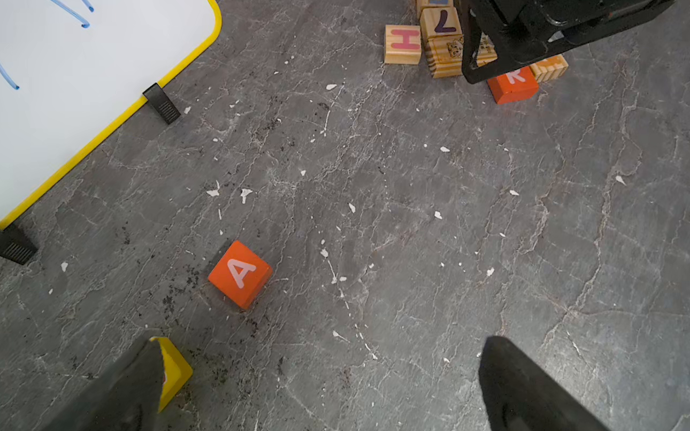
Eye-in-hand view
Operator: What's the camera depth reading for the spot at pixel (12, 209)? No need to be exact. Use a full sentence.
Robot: In this image, the depth of the spot at pixel (12, 209) is roughly 0.23 metres.
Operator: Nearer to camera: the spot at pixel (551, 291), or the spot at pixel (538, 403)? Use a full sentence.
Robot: Checking the spot at pixel (551, 291) against the spot at pixel (538, 403), the one with less depth is the spot at pixel (538, 403).
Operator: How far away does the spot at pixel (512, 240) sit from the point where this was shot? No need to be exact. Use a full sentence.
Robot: The depth of the spot at pixel (512, 240) is 0.26 metres.
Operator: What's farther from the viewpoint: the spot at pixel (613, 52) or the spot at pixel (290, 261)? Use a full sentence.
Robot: In this photo, of the spot at pixel (613, 52) and the spot at pixel (290, 261), the more distant one is the spot at pixel (613, 52).
